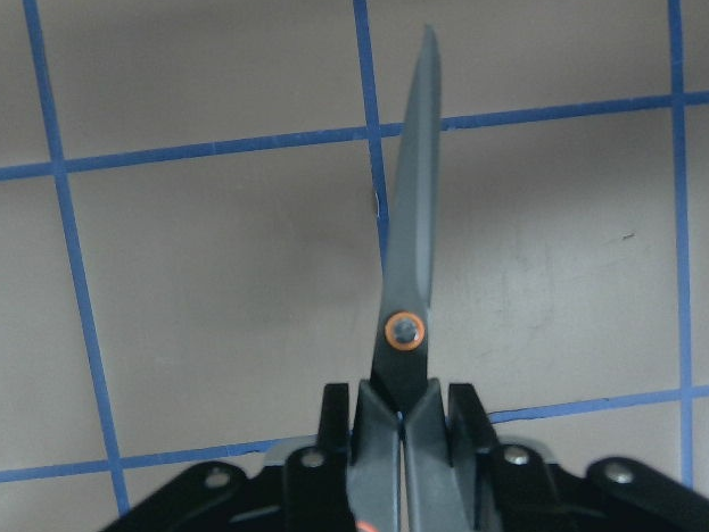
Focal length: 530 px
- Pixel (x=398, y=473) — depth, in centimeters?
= 14.4
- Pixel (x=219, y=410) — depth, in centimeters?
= 42.8
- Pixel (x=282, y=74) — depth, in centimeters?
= 39.9
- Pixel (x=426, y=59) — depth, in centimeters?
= 16.8
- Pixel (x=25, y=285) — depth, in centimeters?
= 41.3
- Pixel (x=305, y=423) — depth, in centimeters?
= 43.1
